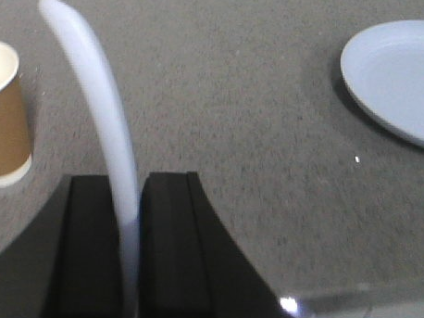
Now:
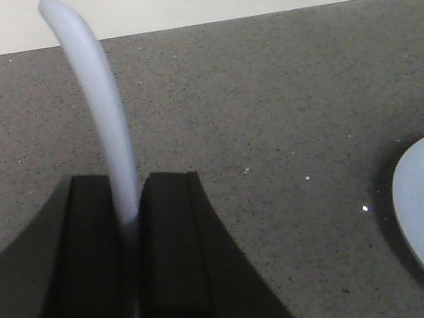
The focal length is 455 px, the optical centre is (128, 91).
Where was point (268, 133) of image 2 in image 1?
[255, 31]
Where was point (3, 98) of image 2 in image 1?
hidden
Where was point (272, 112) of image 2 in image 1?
[261, 18]
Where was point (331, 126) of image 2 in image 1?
[306, 27]
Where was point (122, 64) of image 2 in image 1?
out of view
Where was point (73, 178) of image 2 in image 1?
on the gripper
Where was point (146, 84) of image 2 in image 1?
[163, 1]
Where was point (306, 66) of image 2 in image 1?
out of view
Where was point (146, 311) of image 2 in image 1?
on the gripper
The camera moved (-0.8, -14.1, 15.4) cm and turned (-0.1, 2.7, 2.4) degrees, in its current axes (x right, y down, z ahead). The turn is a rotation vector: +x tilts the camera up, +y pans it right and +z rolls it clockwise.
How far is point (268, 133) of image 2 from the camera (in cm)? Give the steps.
Match in image 1: (255, 31)
Lens distortion: small
With the camera's turn undone = (255, 31) rotated by (0.1, -2.7, -2.4) degrees = (230, 26)
Shift in y = 26 - 133 = -107 px
Pixels from centre = 26 - 91 = -65 px
Depth = (focal length × move down - pixels from centre × move ahead) / shift = (455 × (-14.1) - (-65) × 15.4) / (-107) = (-6415.5 - (-1001)) / (-107) = -5414.5 / (-107) = 50.6 cm
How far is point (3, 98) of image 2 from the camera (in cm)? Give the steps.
Match in image 1: hidden, so can't triangulate
Depth by eye ≈ 58.7 cm
